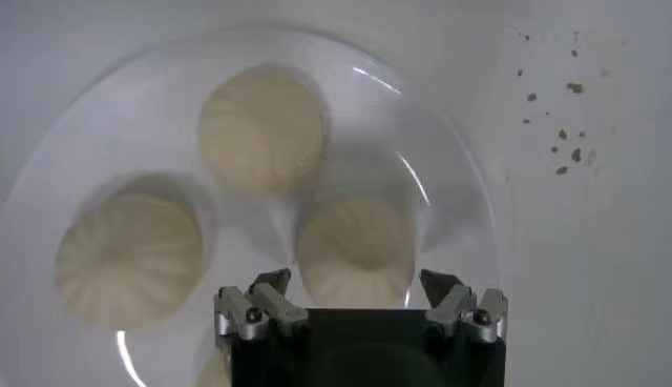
Point (x=297, y=136) and the plate seen at (x=452, y=158) are 11.7 cm apart.
Along the camera's viewing axis, point (x=164, y=143) is 23.4 cm out.
Straight-line distance, point (x=228, y=184) to point (x=364, y=118): 10.9 cm.
The z-distance from the camera to the plate seen at (x=452, y=158) is 26.0 cm.
